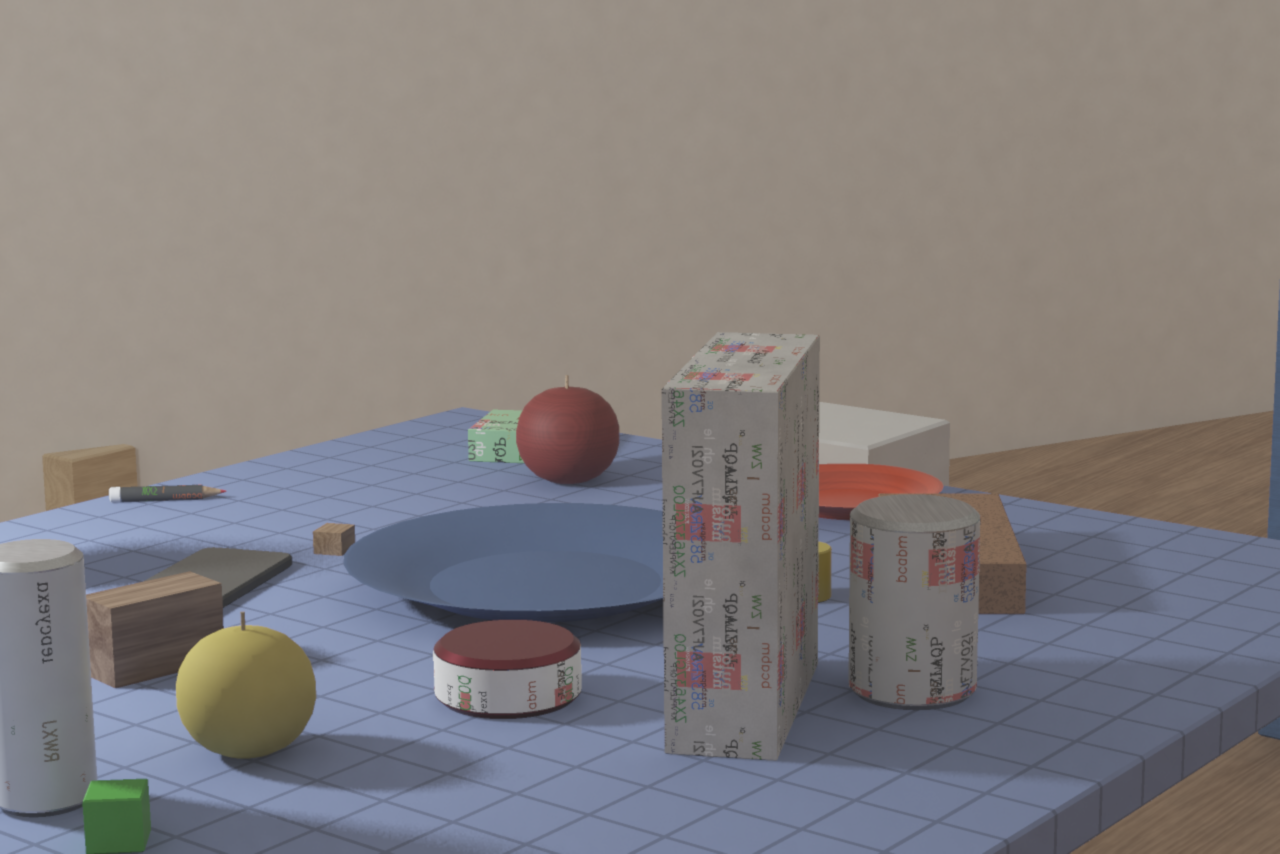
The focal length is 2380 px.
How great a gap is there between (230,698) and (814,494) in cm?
36.1

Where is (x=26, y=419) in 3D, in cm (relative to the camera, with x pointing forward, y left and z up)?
(397.4, 102.3, 1.3)

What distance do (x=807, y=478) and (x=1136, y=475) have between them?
3554mm

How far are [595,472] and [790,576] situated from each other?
1.904ft

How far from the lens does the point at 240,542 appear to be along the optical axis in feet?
5.661

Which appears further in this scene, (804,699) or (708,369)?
(804,699)

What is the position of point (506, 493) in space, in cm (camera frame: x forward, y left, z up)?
(186.0, 10.4, -5.2)

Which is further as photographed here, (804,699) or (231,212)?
(231,212)

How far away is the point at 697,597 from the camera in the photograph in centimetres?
126.5

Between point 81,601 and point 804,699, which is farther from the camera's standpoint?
point 804,699

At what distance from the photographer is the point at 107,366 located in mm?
4026

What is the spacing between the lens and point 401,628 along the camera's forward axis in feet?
4.977

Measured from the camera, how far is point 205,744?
1.272 m

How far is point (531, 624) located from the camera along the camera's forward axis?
55.29 inches

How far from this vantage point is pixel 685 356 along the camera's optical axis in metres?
4.589

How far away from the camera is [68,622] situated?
119.4 cm

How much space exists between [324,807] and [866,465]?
751 mm
